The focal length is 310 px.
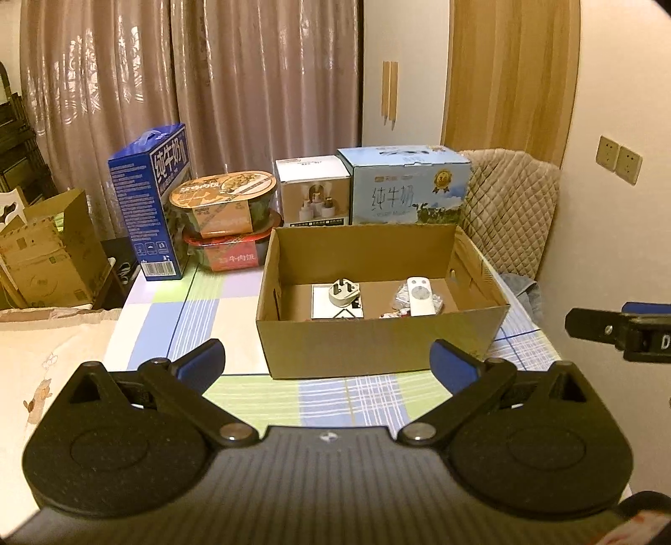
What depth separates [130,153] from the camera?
43.7cm

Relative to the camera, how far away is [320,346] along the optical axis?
383 mm

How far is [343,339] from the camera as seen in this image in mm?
376

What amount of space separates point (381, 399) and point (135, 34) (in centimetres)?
169.0

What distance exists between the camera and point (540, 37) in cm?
53.3

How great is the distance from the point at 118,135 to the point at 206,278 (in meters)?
1.242

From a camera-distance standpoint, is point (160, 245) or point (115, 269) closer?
point (160, 245)

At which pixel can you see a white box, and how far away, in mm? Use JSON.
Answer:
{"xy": [313, 191], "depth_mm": 569}

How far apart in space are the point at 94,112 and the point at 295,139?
108.0 cm

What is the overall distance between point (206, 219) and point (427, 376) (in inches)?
17.81

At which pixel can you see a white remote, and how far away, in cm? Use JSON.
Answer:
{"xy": [420, 297], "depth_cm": 50.1}

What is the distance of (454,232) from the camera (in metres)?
0.533

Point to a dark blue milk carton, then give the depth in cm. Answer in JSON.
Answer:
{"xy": [149, 199], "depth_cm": 48.6}

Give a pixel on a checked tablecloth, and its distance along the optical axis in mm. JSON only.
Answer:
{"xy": [176, 310], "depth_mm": 536}

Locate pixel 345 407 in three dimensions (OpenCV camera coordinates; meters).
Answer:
(0.024, 0.194, 0.397)

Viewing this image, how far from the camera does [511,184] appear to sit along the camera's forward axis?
0.749 meters

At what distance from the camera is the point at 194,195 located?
1.712 ft

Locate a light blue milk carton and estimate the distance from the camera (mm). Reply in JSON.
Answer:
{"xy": [409, 187], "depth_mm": 600}

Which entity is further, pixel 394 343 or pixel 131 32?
pixel 131 32

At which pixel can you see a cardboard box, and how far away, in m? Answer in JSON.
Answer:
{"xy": [380, 348], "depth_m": 0.391}

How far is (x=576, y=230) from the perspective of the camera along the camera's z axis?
0.778 m

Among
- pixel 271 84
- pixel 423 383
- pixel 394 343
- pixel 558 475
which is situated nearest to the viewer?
pixel 558 475

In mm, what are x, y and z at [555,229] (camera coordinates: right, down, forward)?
(790, -129, 871)
